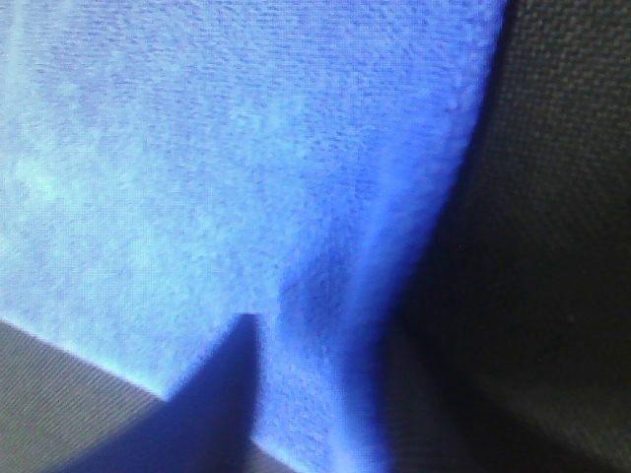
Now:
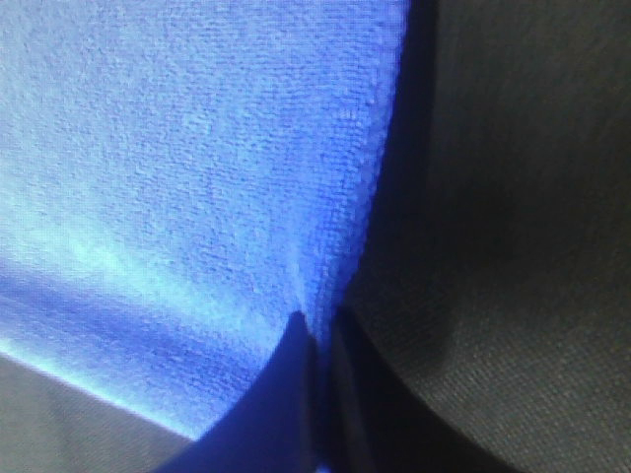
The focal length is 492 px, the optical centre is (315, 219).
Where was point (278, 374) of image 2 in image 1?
on the gripper
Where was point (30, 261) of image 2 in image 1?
out of view
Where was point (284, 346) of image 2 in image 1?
on the gripper
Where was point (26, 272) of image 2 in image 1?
out of view
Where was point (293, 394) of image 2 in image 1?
on the gripper
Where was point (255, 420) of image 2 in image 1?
on the gripper
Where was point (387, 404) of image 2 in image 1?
on the gripper
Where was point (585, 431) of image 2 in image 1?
out of view
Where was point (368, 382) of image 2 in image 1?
on the gripper
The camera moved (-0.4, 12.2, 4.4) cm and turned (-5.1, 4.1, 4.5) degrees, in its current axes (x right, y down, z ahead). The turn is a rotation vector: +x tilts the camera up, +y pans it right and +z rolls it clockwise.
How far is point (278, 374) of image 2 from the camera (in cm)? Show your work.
Same point in image 1: it moves with the camera, so can't triangulate
Depth by eye ≈ 8.7 cm
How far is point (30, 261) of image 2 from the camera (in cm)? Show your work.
Same point in image 1: out of view, so can't triangulate
Depth by eye ≈ 17.4 cm
